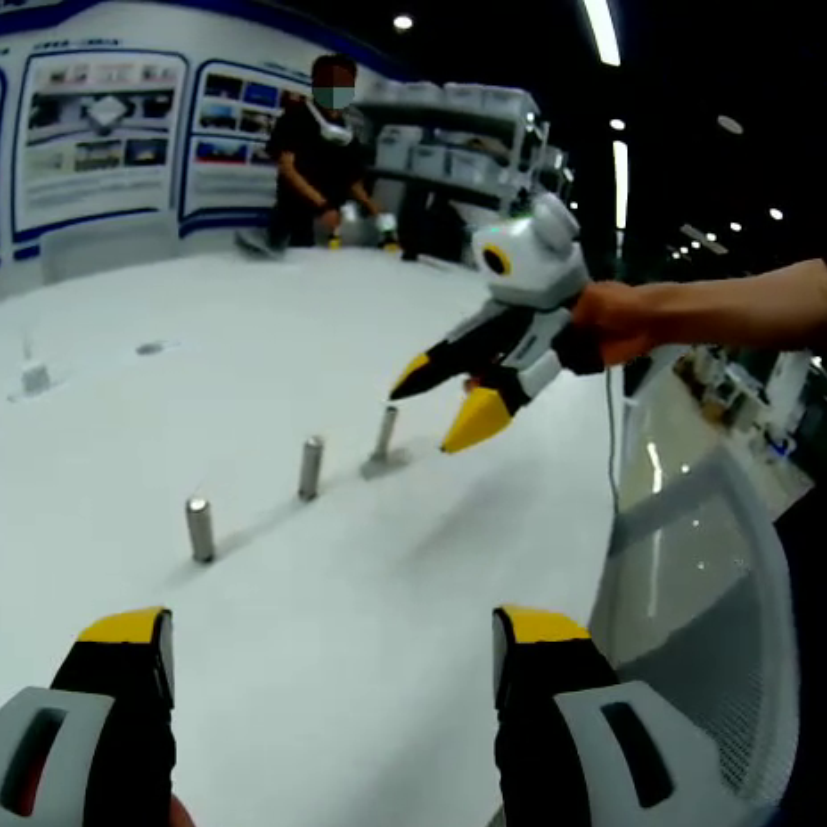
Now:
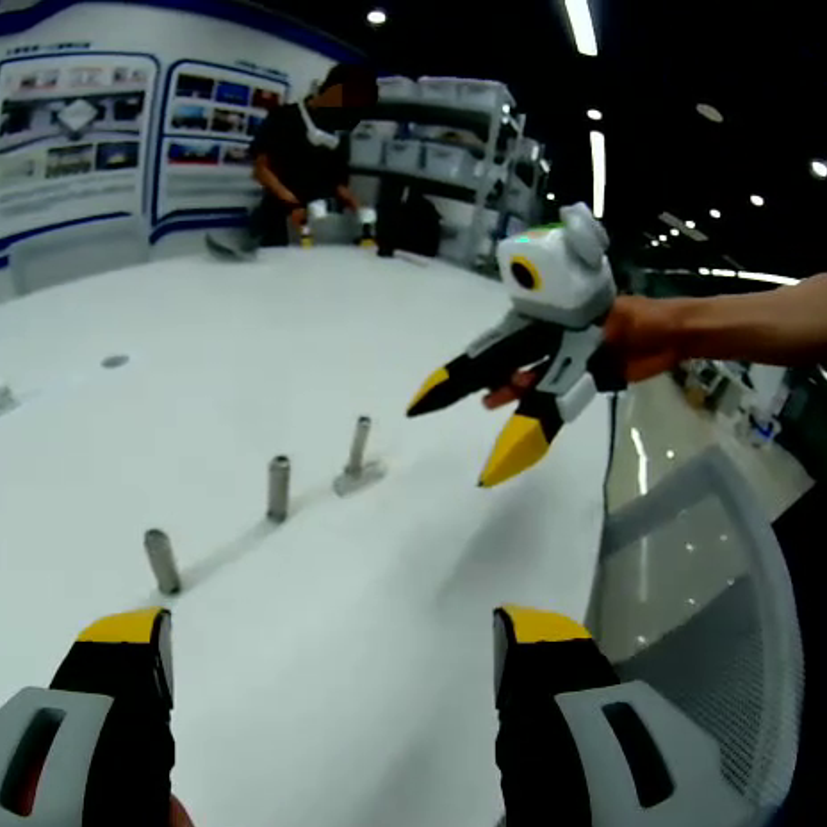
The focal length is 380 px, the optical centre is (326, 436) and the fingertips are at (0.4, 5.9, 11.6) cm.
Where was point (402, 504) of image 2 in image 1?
[426, 492]
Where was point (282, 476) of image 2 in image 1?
[314, 457]
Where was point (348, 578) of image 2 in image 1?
[373, 555]
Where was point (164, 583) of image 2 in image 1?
[199, 552]
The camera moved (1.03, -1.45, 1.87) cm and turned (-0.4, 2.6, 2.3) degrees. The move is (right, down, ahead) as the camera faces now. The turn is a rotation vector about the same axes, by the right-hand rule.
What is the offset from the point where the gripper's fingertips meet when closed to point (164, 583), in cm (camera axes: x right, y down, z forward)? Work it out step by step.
Match in image 1: (199, 552)
Lens distortion: too large to triangulate
Depth by eye ≈ 21.2 cm
Right of the camera ≈ -10.3 cm
Down from the camera ≈ 9.3 cm
Offset = (right, down, depth) - fingertips = (-10.3, 9.3, 21.2) - (0.4, 5.9, 11.6) = (-10.7, 3.4, 9.6) cm
Between the fingers? no
